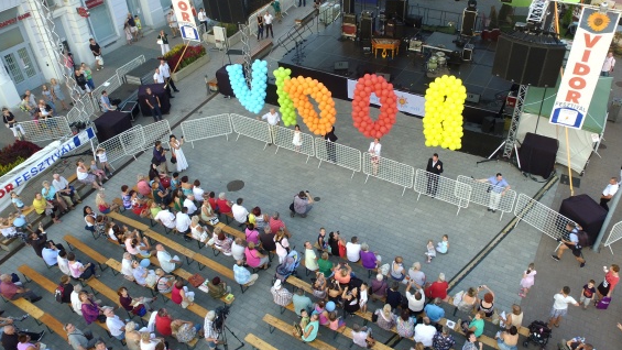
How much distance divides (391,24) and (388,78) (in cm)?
335

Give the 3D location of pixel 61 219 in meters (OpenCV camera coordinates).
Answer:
(-7.34, 1.29, 14.33)

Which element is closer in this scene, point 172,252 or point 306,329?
point 306,329

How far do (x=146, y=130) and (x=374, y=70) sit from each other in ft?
30.1

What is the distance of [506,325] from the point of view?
960cm

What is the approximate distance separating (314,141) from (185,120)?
234 inches

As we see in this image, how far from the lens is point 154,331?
408 inches

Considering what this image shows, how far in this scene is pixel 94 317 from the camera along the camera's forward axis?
10601mm

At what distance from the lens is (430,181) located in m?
13.6

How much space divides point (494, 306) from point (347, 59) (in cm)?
1264

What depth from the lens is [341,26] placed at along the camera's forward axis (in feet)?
72.5

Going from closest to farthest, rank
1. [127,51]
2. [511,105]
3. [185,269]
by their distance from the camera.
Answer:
[185,269], [511,105], [127,51]

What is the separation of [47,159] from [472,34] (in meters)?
17.5

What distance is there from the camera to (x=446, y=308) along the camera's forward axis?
10997mm

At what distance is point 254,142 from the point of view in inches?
669

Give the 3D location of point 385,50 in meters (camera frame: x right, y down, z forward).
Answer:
(3.26, -5.43, 19.82)

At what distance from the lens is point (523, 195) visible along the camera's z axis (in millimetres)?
12794

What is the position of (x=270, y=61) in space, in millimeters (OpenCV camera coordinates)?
(-1901, -5399, 21961)

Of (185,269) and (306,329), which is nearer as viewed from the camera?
(306,329)

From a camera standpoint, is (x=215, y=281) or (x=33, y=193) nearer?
(x=215, y=281)

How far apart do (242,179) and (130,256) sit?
471 centimetres

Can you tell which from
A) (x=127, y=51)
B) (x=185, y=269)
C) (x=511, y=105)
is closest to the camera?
(x=185, y=269)

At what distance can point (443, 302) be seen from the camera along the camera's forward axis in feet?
36.0
